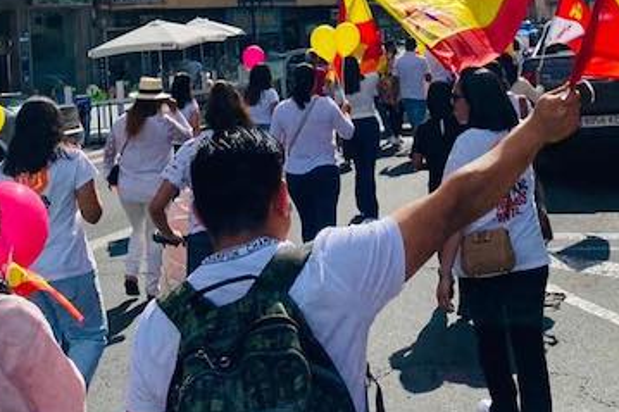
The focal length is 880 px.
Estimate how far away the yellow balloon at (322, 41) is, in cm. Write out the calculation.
Opposite edges: (328, 24), (328, 62)
Physical span ≈ 42.0 cm
Span in the image = 62 - 24 = 38 px
Distance from the camera = focal length * physical span / span in the image = 880 * 42.0 / 38 = 972.6 cm
